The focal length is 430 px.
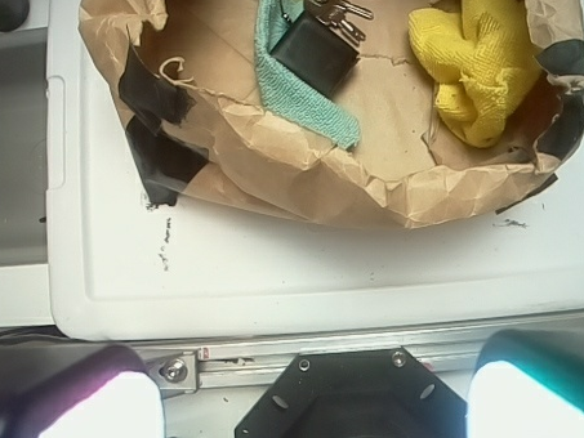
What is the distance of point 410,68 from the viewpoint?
0.291 meters

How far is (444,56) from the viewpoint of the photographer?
26.3 cm

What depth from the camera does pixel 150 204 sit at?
305 millimetres

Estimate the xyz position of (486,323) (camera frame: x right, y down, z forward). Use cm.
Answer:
(13.7, 7.4, 29.2)

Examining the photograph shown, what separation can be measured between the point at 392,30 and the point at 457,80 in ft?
0.210

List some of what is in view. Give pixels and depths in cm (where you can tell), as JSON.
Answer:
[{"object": "yellow cloth", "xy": [475, 54], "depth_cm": 24.7}, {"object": "white lid", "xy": [333, 259]}]

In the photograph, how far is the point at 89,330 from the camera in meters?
0.299

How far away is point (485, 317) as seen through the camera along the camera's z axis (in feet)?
0.959

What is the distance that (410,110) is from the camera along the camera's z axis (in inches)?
11.32

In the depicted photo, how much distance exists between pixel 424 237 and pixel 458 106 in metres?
0.091

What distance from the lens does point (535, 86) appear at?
23.6 cm

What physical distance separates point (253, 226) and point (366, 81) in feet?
0.417

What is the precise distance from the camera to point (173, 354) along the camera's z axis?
0.969 feet

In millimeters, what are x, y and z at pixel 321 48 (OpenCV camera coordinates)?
(19, -108, 266)
